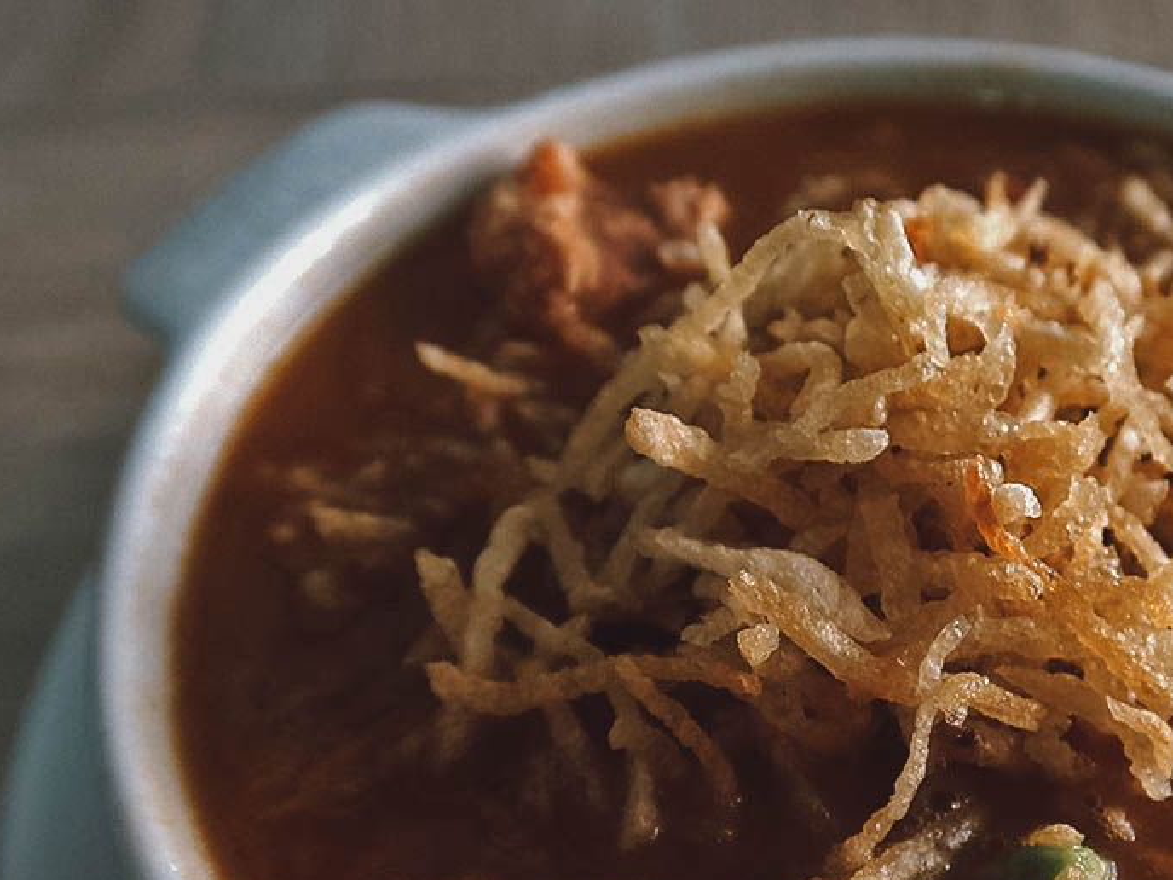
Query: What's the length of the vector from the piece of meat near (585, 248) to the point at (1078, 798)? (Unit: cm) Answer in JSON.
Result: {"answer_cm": 7.9}
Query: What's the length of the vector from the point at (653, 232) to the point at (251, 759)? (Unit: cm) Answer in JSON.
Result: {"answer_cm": 7.2}
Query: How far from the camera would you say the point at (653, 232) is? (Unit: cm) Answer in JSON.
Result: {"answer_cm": 22.4}
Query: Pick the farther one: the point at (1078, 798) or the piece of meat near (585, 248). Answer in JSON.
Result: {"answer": "piece of meat near (585, 248)"}
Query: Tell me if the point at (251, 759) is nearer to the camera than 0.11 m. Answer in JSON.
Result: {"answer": false}
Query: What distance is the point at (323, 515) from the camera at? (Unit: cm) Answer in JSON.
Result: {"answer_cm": 19.7}
